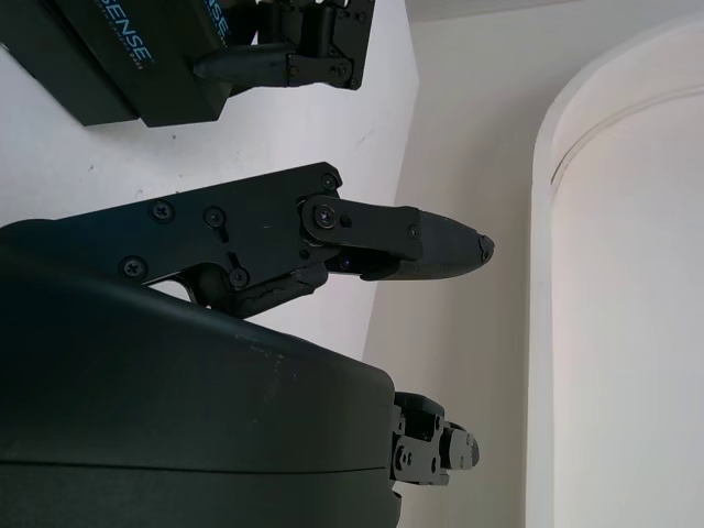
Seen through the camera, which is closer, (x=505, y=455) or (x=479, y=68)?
(x=505, y=455)

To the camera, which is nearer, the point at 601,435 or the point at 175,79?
the point at 175,79

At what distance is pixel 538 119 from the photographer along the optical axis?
107.5cm

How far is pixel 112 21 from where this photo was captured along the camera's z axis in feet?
0.544

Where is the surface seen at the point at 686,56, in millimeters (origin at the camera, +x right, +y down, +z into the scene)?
(674, -432, 887)

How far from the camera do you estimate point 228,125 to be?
13.24 inches

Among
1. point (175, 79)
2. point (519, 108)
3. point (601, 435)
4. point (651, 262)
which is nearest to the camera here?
point (175, 79)

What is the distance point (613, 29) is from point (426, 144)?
53.7 centimetres

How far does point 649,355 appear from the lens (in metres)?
0.769

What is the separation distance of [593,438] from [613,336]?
0.630 feet

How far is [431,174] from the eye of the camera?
1.134 meters

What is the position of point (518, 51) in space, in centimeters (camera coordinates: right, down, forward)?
(42.7, -58.1, 116.3)

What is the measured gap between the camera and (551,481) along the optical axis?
0.605 meters

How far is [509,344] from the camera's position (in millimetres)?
883

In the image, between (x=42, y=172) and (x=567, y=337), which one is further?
(x=567, y=337)

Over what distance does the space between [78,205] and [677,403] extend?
885 millimetres

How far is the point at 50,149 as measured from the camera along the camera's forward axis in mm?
210

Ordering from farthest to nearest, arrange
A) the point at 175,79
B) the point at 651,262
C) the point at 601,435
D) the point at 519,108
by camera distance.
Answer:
1. the point at 519,108
2. the point at 651,262
3. the point at 601,435
4. the point at 175,79

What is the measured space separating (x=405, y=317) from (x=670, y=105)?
0.770 metres

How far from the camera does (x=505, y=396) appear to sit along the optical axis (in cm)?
84.2

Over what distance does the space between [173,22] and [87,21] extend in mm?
33

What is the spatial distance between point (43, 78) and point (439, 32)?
1304 millimetres

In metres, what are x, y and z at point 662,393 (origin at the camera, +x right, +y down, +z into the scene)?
(0.519, 0.220, 0.736)
